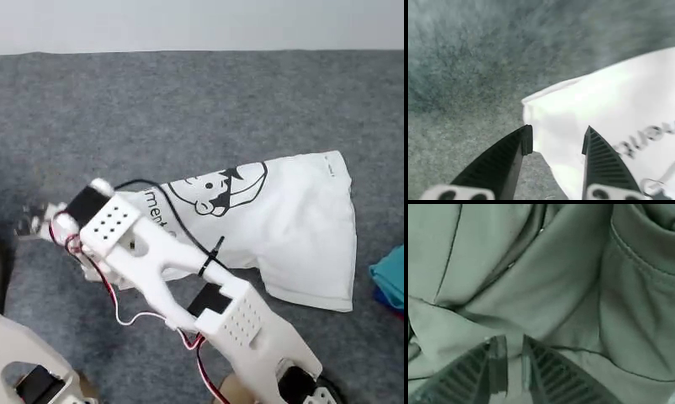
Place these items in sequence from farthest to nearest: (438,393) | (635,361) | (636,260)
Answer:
(635,361) > (636,260) > (438,393)

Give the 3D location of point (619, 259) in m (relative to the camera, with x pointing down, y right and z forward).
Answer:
(-0.018, 0.033, 0.151)

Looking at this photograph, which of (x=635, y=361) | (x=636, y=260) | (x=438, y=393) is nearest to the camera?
(x=438, y=393)

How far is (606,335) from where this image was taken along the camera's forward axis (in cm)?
17.7

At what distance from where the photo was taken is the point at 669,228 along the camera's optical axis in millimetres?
131

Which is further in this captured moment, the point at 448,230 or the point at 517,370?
the point at 517,370

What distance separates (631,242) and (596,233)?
0.020 metres

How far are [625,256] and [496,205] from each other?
5.7cm

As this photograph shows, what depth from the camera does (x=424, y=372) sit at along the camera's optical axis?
0.185 meters

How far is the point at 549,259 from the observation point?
6.19 inches

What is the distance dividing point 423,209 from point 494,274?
4.2 cm

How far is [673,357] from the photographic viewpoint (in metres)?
0.157

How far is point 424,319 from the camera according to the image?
0.167 m

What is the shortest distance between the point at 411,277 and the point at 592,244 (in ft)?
0.269

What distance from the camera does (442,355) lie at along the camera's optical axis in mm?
170

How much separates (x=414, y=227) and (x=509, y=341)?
0.068 m

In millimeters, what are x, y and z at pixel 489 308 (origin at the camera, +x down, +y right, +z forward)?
(2, -24, 166)

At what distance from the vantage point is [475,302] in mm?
164

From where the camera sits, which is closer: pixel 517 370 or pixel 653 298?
pixel 653 298

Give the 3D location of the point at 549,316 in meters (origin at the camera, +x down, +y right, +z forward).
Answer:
(0.006, 0.004, 0.171)

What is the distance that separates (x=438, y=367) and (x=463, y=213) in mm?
74

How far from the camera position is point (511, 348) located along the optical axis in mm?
173
